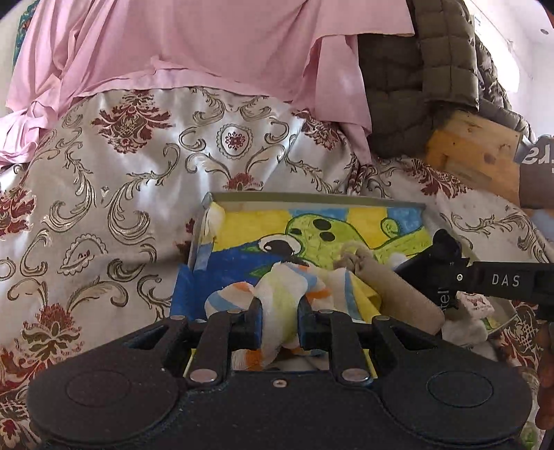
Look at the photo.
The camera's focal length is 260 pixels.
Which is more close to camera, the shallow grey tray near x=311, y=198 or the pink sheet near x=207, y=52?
shallow grey tray
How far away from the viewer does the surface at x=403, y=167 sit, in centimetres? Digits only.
51.9
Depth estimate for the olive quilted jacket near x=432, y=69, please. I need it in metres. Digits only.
0.414
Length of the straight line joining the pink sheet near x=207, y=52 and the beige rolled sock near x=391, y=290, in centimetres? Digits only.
77.9
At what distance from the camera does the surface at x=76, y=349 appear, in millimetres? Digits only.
153
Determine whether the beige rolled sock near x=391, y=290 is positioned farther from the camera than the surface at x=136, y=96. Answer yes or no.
no
